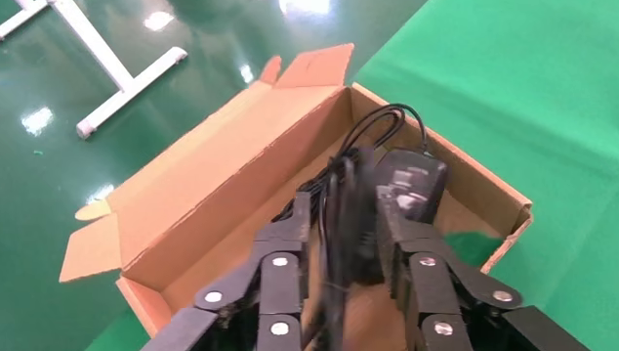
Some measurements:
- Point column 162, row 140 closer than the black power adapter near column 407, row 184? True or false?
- False
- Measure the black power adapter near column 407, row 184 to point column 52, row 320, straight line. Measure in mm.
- Around 1142 mm
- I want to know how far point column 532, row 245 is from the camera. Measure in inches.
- Around 12.1 in
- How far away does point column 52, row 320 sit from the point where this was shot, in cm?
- Around 107.7 cm
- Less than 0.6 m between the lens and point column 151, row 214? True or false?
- True
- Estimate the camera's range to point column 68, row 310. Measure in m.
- Around 1.082 m
